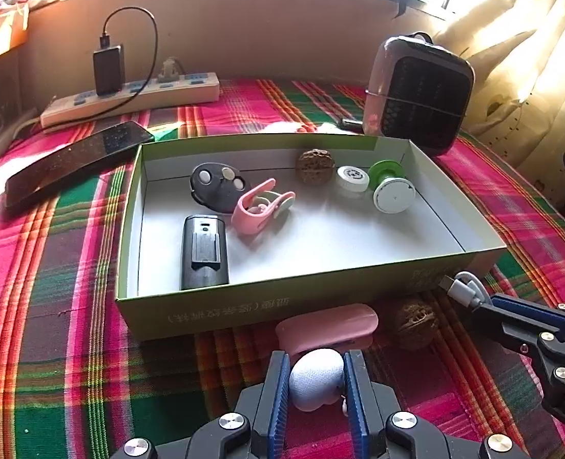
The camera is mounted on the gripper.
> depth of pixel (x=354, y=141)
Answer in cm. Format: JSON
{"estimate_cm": 27.1}
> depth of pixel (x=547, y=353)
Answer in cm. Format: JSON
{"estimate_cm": 9.4}
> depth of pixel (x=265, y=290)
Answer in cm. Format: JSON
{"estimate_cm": 14.1}
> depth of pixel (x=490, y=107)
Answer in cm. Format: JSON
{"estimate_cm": 56.4}
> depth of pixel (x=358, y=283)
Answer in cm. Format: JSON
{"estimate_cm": 15.7}
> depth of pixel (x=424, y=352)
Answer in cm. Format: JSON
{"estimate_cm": 15.6}
